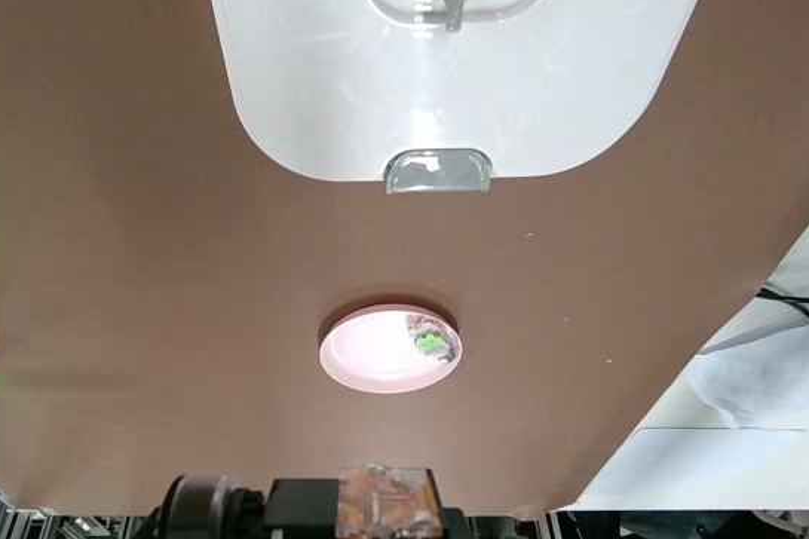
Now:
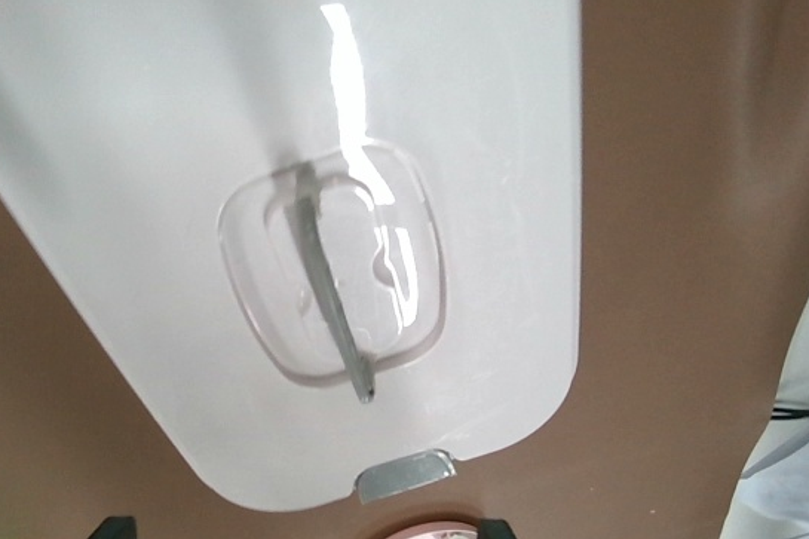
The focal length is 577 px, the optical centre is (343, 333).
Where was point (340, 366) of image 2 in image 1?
[424, 1]
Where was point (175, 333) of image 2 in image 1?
out of view
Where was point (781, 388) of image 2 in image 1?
[778, 270]
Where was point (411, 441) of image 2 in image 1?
[460, 131]
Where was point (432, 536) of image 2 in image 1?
[406, 318]
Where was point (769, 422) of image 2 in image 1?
[752, 299]
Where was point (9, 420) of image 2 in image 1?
[20, 38]
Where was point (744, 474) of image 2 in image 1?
[703, 350]
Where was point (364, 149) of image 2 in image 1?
out of view
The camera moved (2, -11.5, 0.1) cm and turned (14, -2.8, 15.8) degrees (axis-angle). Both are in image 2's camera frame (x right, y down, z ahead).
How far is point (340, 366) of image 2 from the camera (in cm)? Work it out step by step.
In image 1: (424, 1)
Lens distortion: small
Corrected for the turn = (424, 1) rotated by (-14, 2.8, -15.8) degrees = (376, 154)
Parallax in y = 154 - 366 = -212 px
Pixels from centre = 154 - 333 = -179 px
Depth = (focal length * move down - pixels from centre * move ahead) / parallax = (577 * (-11.5) - (-179) * 0.1) / (-212) = (-6635.5 - (-17.9)) / (-212) = -6617.6 / (-212) = 31.2 cm
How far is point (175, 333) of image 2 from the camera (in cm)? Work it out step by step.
In image 1: out of view, so can't triangulate
Depth ~ 27.3 cm
